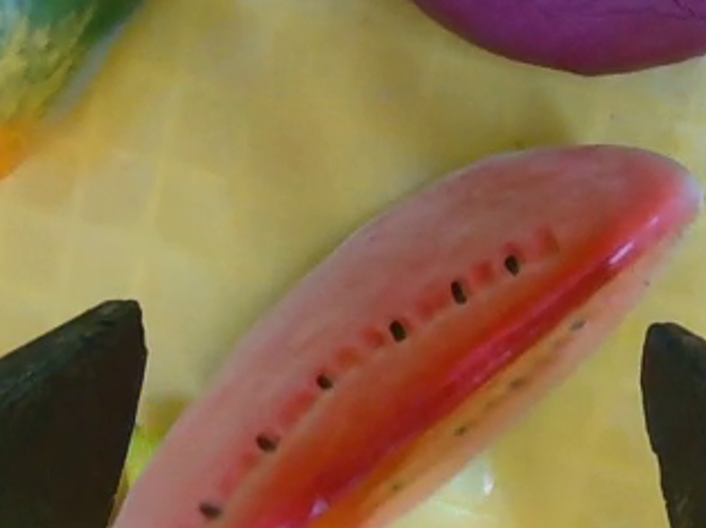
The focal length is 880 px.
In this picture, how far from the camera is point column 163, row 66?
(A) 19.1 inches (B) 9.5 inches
B
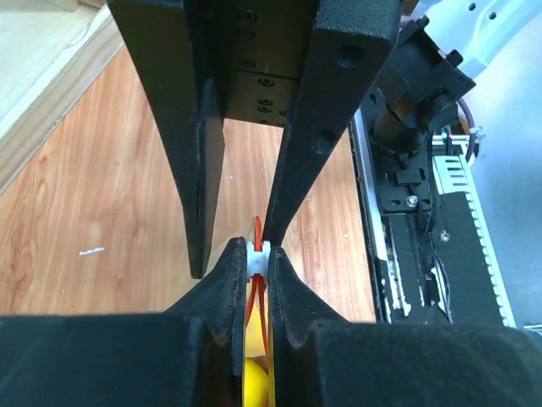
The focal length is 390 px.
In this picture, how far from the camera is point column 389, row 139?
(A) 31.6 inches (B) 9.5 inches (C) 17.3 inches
C
